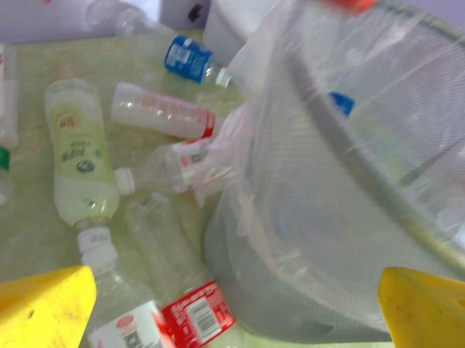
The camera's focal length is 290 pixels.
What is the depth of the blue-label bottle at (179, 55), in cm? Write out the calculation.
Physical size ≈ 21.2 cm
Opposite edges: (118, 21), (228, 82)
Size in the image = √((228 - 118)² + (82 - 21)²) = 126 px
Distance from the camera = focal length × physical size / size in the image = 290 × 21.2 / 126 = 48.8 cm
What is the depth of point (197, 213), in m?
0.39
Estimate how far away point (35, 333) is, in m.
0.07
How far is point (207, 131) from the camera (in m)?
0.43
